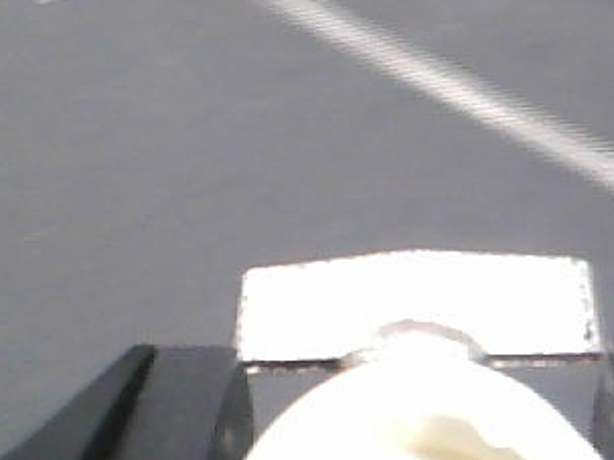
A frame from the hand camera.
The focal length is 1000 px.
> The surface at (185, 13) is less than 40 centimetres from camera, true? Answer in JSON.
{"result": false}
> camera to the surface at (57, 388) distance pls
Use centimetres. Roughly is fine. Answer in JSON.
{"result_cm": 55}
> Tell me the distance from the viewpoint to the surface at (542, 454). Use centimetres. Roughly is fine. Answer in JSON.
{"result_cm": 11}
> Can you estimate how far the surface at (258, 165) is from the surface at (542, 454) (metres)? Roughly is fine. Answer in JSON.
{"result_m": 0.55}
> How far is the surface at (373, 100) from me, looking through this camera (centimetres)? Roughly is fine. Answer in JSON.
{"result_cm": 68}
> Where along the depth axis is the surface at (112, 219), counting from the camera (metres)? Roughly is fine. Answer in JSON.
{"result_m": 0.64}
